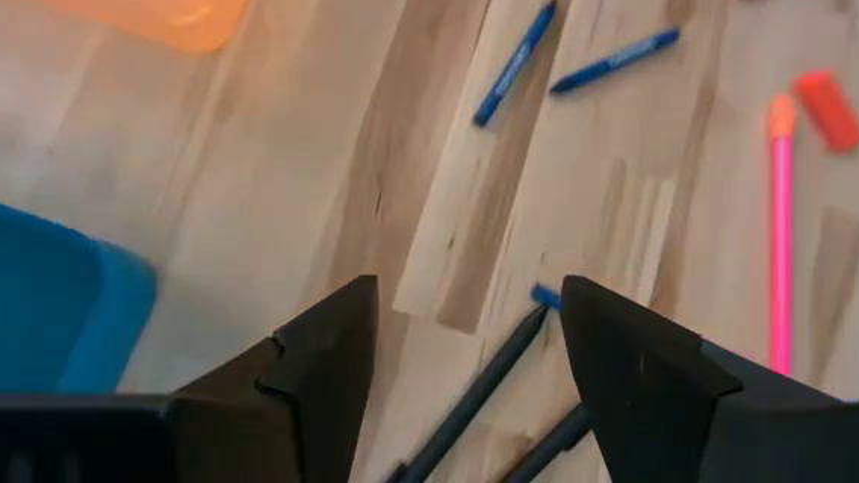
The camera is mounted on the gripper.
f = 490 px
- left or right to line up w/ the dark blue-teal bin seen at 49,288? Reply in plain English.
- To grasp the dark blue-teal bin seen at 49,288, the jaws have to slide left.
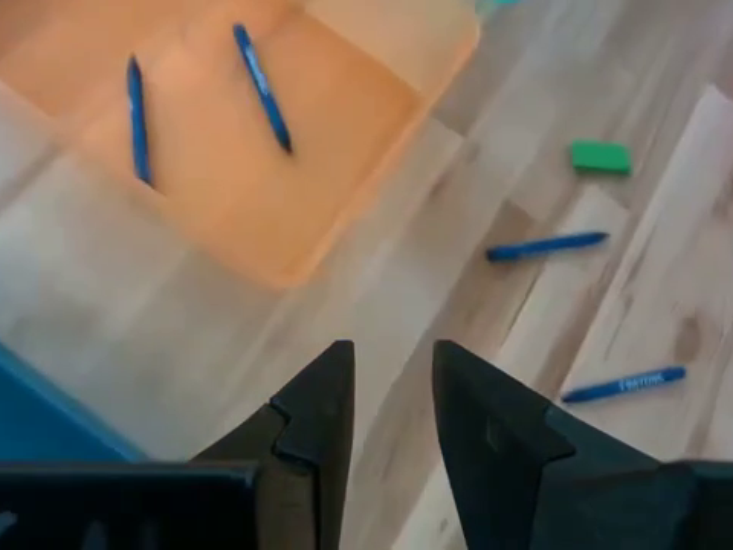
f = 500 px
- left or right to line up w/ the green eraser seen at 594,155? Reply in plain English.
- To grasp the green eraser seen at 594,155, the jaws have to slide right.
